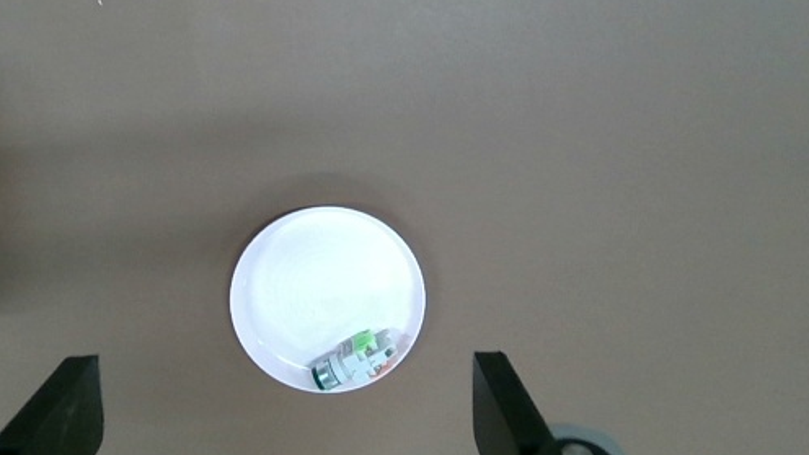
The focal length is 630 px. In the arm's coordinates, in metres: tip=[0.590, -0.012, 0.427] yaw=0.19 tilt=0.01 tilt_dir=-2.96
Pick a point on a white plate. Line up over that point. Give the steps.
White plate: pixel (327, 273)
Spot straight below the gripper: (318, 146)
Gap right in the picture ≈ 0.006 m
Gap up in the picture ≈ -0.121 m
Picture right, in the arm's axes = (cos(yaw), sin(yaw)) = (cos(0.19), sin(0.19)) = (0.982, 0.189)
Picture up, in the arm's axes = (-sin(yaw), cos(yaw)) = (-0.189, 0.982)
Move = gap right * picture right + gap up * picture up = 0.006 * (0.982, 0.189) + (-0.121) * (-0.189, 0.982) = (0.029, -0.118) m
Target = tip + move = (0.590, -0.012) + (0.029, -0.118) = (0.619, -0.130) m
Length of the move = sqrt(0.029^2 + (-0.118)^2) = 0.122 m
Lined up to begin with (within 0.02 m)? 0.122 >= 0.02, so no
